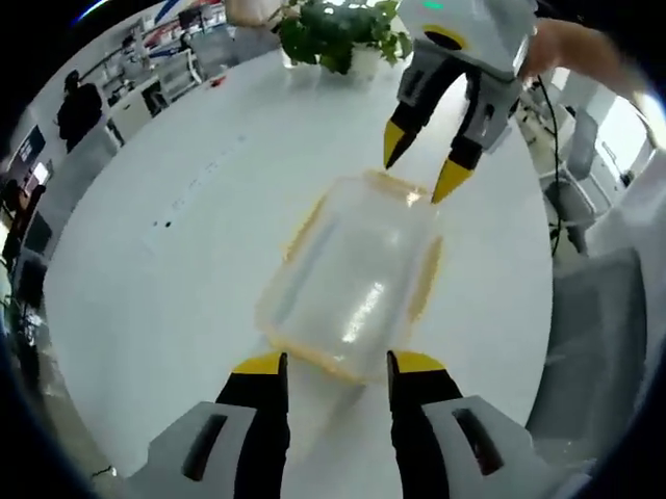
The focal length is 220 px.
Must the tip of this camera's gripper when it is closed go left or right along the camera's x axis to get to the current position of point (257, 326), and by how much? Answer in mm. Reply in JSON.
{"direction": "left", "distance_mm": 81}

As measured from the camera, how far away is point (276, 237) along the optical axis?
25.4cm

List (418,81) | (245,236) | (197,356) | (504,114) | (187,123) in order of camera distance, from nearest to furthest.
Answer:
(504,114), (418,81), (197,356), (245,236), (187,123)

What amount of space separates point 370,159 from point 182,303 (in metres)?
0.330

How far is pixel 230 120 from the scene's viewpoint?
391 millimetres

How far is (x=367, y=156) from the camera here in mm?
322

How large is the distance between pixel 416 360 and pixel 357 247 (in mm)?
171

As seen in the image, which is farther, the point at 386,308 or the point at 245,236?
the point at 245,236

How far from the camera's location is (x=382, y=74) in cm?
53.3

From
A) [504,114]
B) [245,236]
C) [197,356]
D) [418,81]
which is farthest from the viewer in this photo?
[245,236]

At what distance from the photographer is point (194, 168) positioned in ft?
1.041

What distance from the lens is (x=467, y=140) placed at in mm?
130

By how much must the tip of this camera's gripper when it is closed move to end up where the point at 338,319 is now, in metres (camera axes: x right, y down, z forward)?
(0.002, 0.019, 0.089)

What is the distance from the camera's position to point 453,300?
221 millimetres

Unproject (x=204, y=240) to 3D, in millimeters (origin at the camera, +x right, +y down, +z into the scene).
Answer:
(-175, -12, 251)

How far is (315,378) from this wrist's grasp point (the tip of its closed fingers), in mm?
97

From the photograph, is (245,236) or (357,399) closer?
(357,399)

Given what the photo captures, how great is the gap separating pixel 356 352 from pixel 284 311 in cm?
8.3

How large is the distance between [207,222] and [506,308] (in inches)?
16.13

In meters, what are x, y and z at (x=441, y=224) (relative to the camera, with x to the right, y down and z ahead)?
(0.135, -0.034, 0.267)

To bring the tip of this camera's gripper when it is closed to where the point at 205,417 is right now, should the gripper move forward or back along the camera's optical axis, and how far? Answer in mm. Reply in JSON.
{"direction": "back", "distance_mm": 81}

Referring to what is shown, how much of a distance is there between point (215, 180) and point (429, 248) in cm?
32.6

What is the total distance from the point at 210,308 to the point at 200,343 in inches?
1.71

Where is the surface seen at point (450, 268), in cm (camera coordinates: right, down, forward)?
(13.2, 2.2, 23.9)

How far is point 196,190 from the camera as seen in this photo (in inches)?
11.48

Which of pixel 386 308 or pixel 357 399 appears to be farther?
pixel 386 308

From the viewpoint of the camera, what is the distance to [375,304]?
220mm
